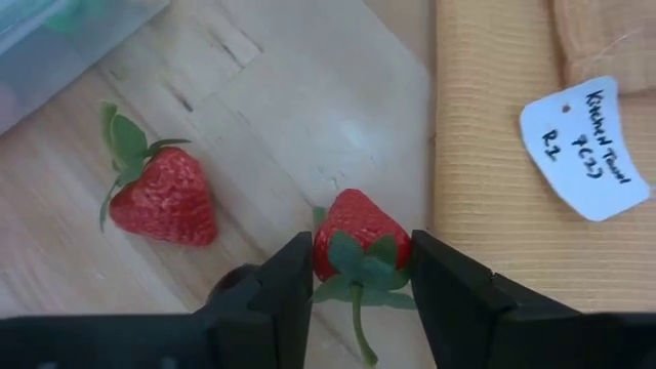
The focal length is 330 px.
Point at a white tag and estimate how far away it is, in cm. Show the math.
Position in the image: (582, 149)
Endpoints: (562, 91), (610, 216)
Size in the image = sqrt((610 - 562)^2 + (216 - 91)^2) = 134 px
True size ≈ 4.8 cm
Distance = focal length * true size / size in the image = 330 * 4.8 / 134 = 11.8 cm
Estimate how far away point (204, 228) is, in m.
0.116
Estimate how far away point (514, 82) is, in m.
0.126
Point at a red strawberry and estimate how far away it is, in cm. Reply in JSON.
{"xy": [358, 231], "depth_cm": 10.1}
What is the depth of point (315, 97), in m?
0.132
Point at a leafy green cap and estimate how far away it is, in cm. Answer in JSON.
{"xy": [358, 255], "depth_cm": 9.9}
